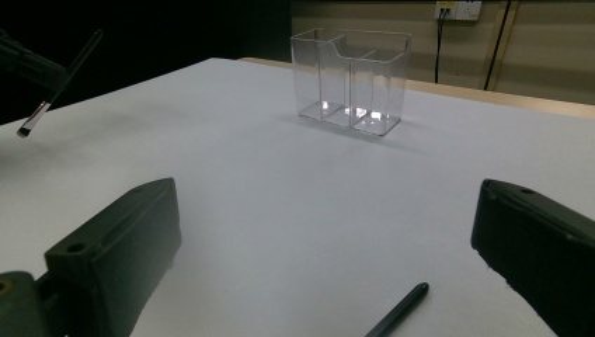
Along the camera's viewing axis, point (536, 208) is 71 mm out.
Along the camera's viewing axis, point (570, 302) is 64 mm out.
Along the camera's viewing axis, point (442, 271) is 199 mm out.
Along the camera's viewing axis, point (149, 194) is 75 mm out.
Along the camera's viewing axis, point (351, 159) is 318 mm out.
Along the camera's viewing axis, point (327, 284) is 199 mm out.
